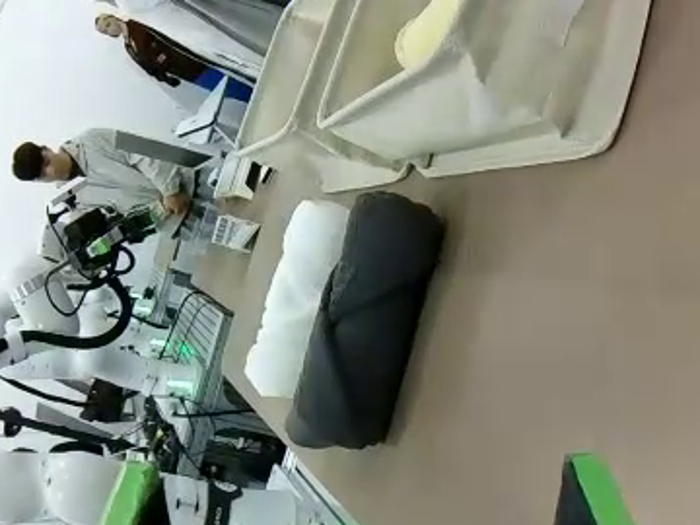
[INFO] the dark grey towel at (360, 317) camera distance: 560mm
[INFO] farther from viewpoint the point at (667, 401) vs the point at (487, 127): the point at (487, 127)
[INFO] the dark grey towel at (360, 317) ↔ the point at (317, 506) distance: 555mm
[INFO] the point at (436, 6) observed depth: 566mm
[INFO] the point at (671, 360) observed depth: 329mm
